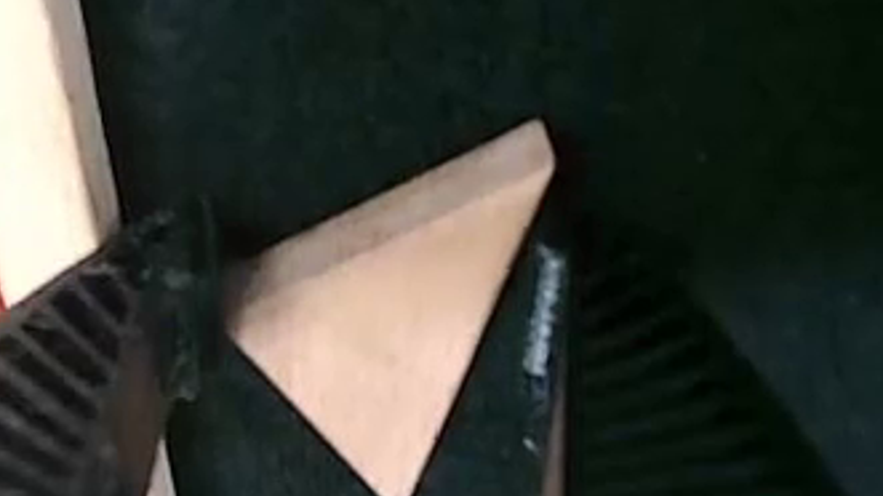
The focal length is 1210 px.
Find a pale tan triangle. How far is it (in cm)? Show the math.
Position in the image: (358, 313)
Endpoints: (288, 240), (484, 325)
Apparent span = √((484 - 288)² + (325 - 240)²) = 214 px
Physical span ≈ 2.1 cm
Distance = focal length × physical span / apparent span = 1210 × 2.1 / 214 = 11.9 cm
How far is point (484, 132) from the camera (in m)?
0.111
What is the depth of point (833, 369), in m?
0.126
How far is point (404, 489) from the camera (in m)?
0.134
